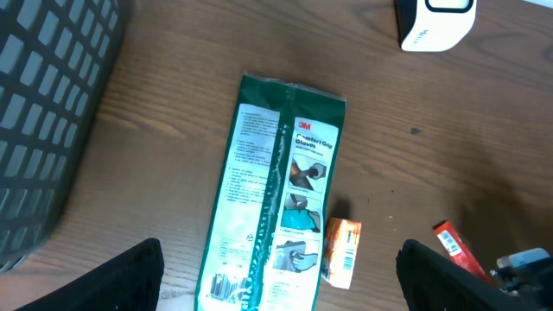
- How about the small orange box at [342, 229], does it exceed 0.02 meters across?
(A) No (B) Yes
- (B)
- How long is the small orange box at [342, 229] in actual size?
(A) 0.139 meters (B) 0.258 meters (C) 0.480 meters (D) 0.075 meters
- (D)
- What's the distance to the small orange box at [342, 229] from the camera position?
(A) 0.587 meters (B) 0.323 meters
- (B)
